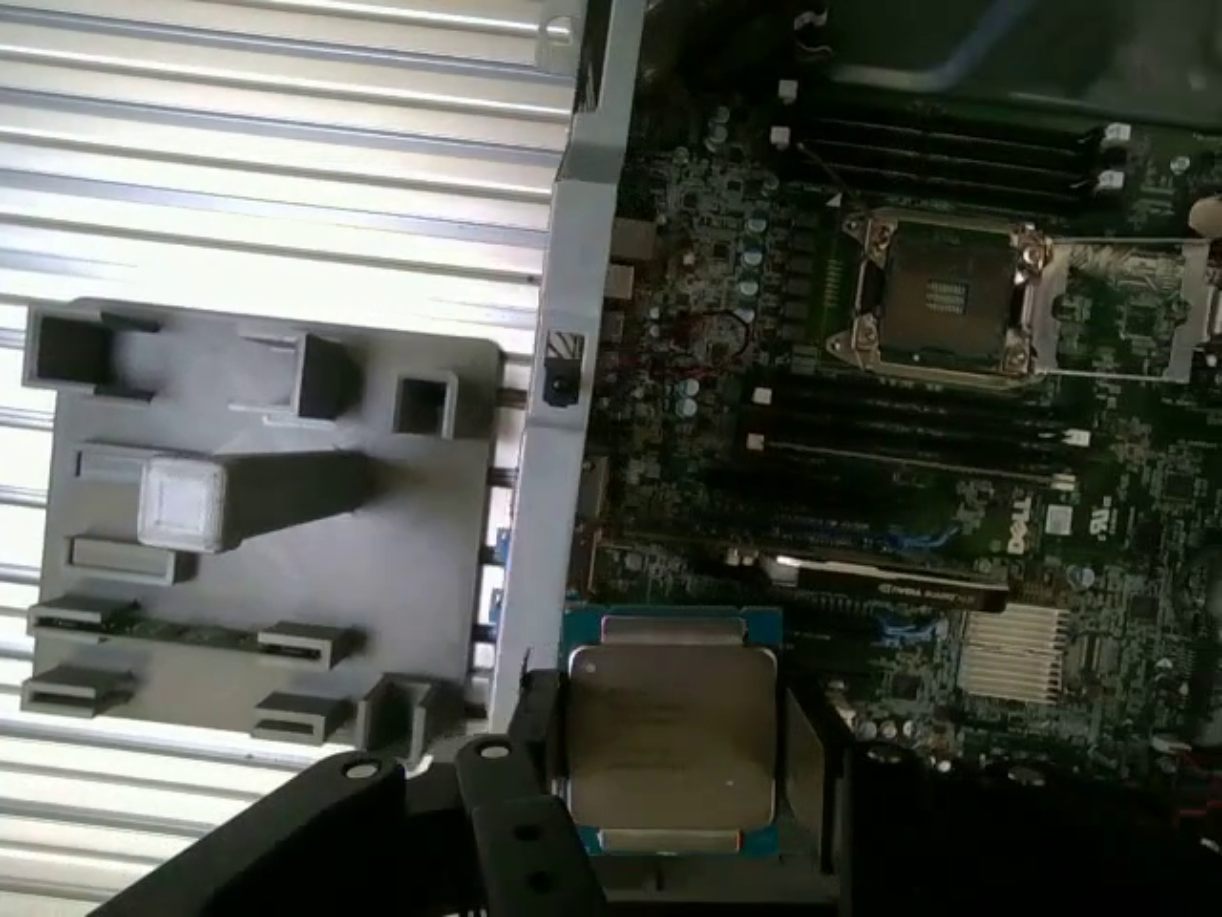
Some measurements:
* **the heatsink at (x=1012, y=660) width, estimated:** 1.8 in
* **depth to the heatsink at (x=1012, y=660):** 13.7 in
